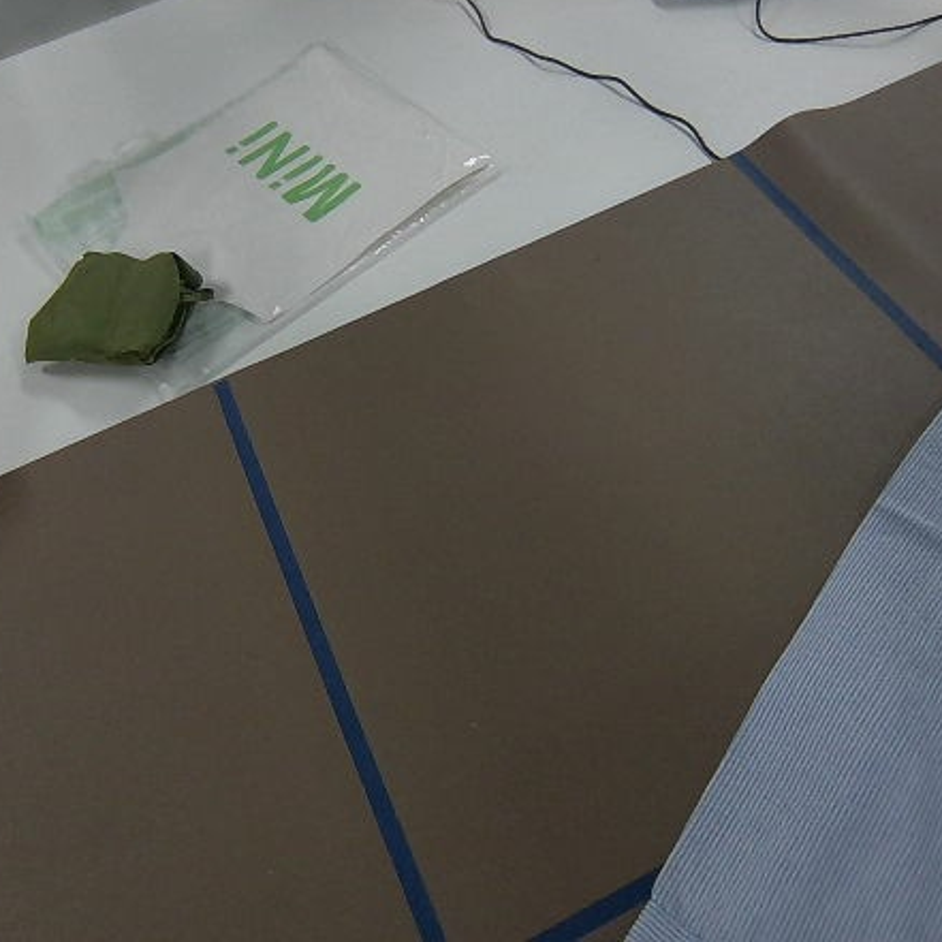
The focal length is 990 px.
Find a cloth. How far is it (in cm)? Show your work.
Location: (118, 310)
Opposite edges: (41, 308), (191, 308)
Size in pixels = 191 - 41 = 150 px
Actual size ~ 12.3 cm
Depth = focal length * actual size / size in pixels = 990 * 12.3 / 150 = 81.2 cm
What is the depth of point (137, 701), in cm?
53.8
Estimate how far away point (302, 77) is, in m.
1.01
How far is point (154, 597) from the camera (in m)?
0.57
